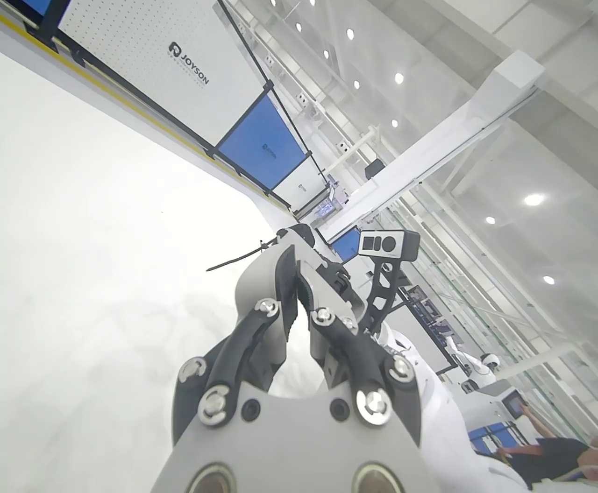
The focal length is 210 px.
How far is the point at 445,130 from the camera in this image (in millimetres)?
2602

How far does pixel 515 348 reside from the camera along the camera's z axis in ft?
13.096

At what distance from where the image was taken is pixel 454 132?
2.549 metres

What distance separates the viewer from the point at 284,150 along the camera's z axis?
7.582 feet

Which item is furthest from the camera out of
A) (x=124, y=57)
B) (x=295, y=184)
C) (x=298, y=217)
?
(x=298, y=217)

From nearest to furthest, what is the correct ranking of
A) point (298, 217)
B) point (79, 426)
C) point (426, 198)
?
point (79, 426) → point (298, 217) → point (426, 198)

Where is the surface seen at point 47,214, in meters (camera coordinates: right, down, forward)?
(-0.222, -0.035, 0.188)

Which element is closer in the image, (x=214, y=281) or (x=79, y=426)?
(x=79, y=426)

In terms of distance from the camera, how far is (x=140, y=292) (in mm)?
218

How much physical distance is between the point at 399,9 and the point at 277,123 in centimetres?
307.4

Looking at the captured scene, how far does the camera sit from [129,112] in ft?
4.409

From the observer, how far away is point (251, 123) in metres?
1.888

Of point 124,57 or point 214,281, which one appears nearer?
point 214,281

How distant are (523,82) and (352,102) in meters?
3.208

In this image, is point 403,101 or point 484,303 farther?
point 484,303

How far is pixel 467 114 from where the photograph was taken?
8.193 ft

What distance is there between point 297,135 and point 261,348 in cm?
252.2

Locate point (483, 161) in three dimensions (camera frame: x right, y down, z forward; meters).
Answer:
(2.890, -1.398, 3.167)

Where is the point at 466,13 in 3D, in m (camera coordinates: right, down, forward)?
(2.048, -2.842, 2.472)

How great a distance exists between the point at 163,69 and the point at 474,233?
5.136 meters

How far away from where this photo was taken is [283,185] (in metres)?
2.773

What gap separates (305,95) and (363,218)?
3246mm

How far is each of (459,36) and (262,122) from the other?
118.22 inches
